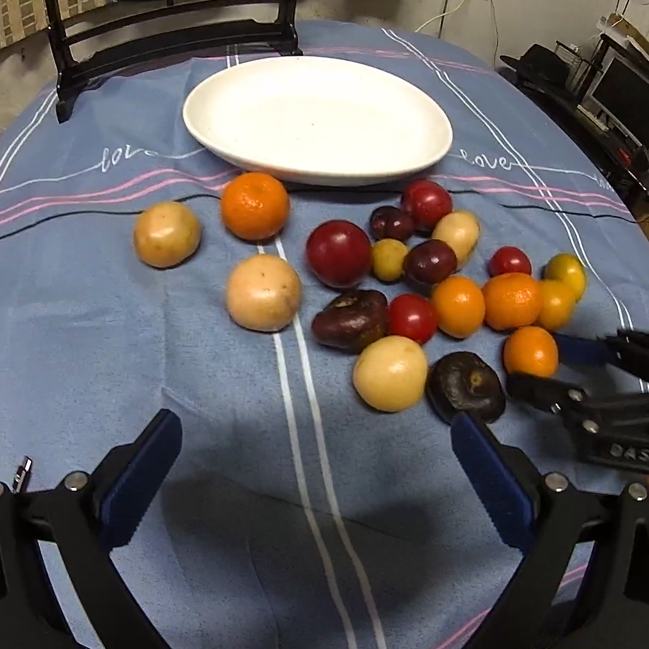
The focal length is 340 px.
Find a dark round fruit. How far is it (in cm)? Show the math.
Location: (389, 221)
Edge pixels: (368, 222), (413, 224)
Apparent size = sqrt((413 - 368)**2 + (224 - 222)**2) = 45 px
Actual size ~ 3.1 cm
Distance from the camera = focal length * actual size / apparent size = 340 * 3.1 / 45 = 23.4 cm
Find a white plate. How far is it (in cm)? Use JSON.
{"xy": [304, 120], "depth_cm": 29.1}
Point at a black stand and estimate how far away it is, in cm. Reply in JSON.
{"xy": [280, 34], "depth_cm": 37.3}
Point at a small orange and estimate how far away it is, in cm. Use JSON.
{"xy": [255, 206], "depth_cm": 19.7}
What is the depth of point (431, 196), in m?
0.217
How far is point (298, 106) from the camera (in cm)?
30.3
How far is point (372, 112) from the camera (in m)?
0.310
